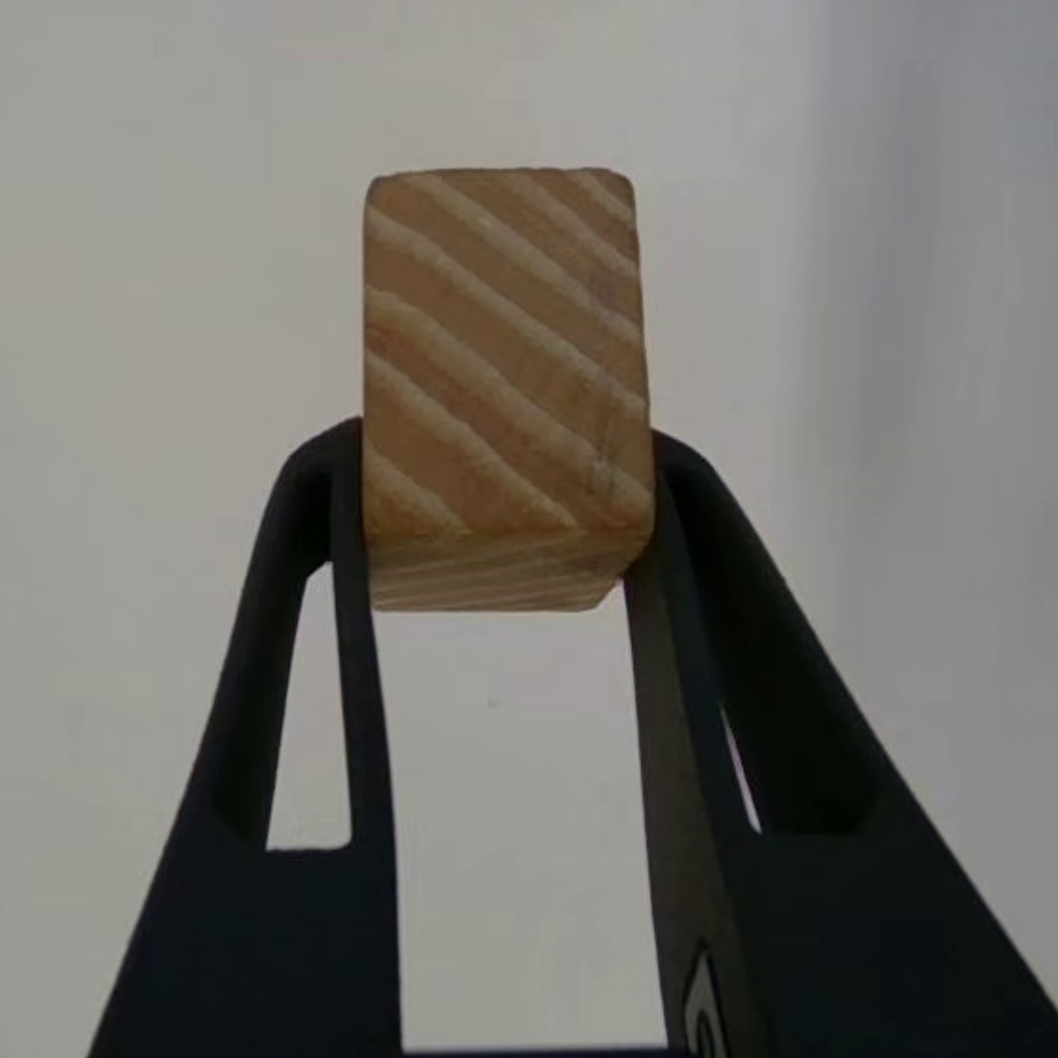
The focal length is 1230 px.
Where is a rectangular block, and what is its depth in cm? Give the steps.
Position in the image: (505, 368)
Endpoints: (508, 169), (508, 611)
Span in pixels = 611 - 169 = 442 px
Physical span ≈ 4.3 cm
Depth = focal length × physical span / span in pixels = 1230 × 4.3 / 442 = 12.0 cm
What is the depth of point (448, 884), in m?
0.45
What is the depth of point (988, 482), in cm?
28.9
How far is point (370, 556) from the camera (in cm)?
11.0
